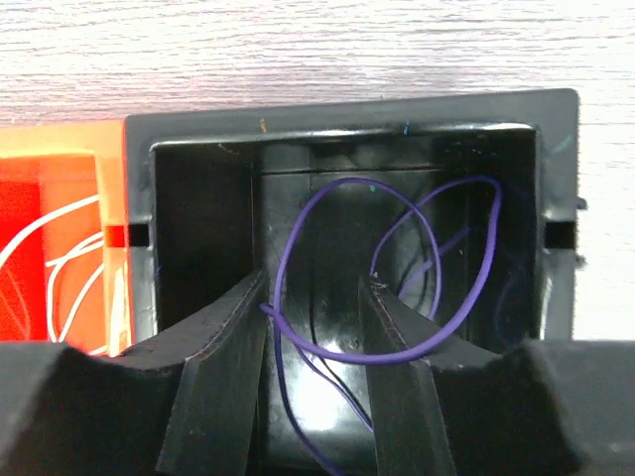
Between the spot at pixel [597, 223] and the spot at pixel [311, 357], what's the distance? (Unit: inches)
5.4in
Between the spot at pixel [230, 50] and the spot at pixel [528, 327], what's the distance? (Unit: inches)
6.8in
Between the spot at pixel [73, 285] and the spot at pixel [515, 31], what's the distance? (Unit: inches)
9.7in
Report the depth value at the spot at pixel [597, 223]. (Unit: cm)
16.0cm
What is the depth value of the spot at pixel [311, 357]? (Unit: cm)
18.5cm
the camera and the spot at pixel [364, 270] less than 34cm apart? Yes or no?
yes
